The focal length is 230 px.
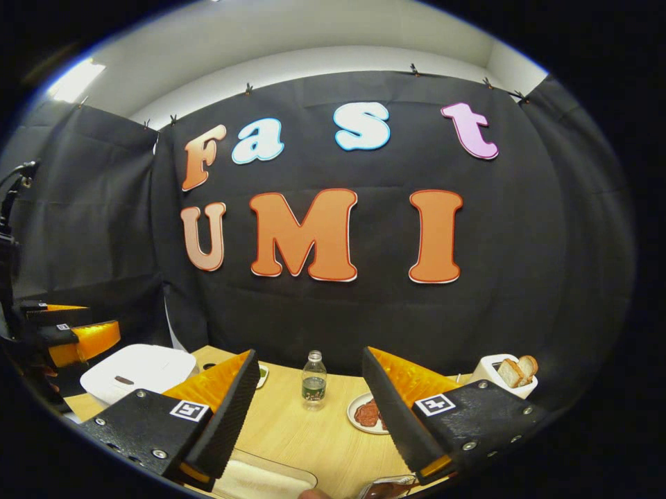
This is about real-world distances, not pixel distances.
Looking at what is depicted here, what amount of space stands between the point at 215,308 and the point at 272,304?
280mm

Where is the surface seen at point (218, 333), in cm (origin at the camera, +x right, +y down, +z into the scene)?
(-47.3, 40.2, 78.1)

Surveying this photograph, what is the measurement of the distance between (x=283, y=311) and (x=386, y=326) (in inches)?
13.44

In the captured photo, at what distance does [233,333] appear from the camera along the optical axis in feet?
2.494

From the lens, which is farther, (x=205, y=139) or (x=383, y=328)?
(x=205, y=139)

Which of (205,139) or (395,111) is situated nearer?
(395,111)

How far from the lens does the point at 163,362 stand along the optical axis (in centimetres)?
33.8

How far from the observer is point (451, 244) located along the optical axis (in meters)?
0.589

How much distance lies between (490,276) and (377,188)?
0.468 m

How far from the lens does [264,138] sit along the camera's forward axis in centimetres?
69.7

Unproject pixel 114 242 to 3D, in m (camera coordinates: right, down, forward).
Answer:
(-0.921, -0.041, 0.599)

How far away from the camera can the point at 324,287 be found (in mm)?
674

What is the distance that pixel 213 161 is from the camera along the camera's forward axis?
753mm

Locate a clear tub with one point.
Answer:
(268, 479)

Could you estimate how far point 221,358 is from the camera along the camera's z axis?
2.212ft

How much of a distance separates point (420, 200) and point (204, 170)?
2.741 ft

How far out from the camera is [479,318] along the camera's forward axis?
1.850 feet

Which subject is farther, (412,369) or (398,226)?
(398,226)
